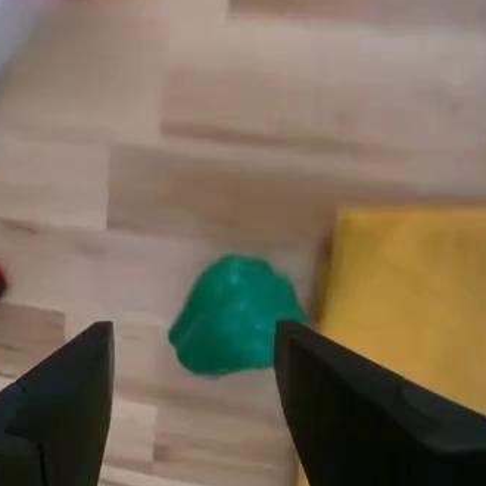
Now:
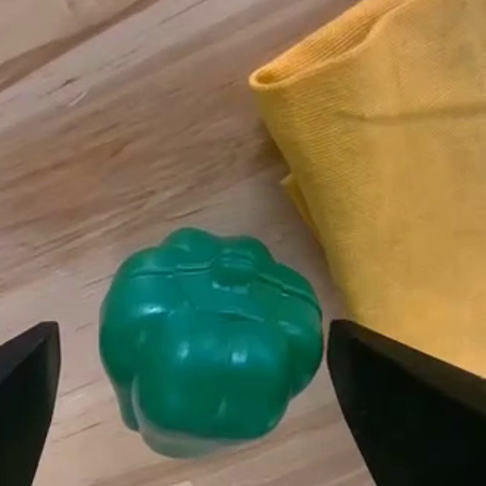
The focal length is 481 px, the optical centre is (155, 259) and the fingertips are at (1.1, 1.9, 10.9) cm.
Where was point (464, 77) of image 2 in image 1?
[429, 269]
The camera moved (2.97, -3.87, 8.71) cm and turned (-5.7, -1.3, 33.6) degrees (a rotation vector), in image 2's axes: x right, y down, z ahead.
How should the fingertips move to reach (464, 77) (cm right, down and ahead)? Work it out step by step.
Match in image 1: (429, 269)
Lens distortion: small
Corrected for the turn = (429, 269) rotated by (5.7, 1.3, -33.6) degrees = (393, 62)
Disparity in x = 393 - 464 = -71 px
Pixels from centre = 393 - 155 = 238 px
Depth = (focal length × move right - pixels from centre × move ahead) / disparity = (481 × 2.97 - 238 × 8.71) / (-71) = (1428.57 - 2072.98) / (-71) = -644.41 / (-71) = 9.1 cm
Right of the camera = (x - centre x) × depth / focal length = (464 - 155) × 9.1 / 481 = 5.8 cm
Down from the camera = (y - centre y) × depth / focal length = (77 - 259) × 9.1 / 481 = -3.4 cm
From the fingertips = (right, down, depth) - fingertips = (5.8, -3.4, 9.1) - (1.1, 1.9, 10.9) = (4.7, -5.3, -1.8) cm
Would the fingertips close on that exact spot? no
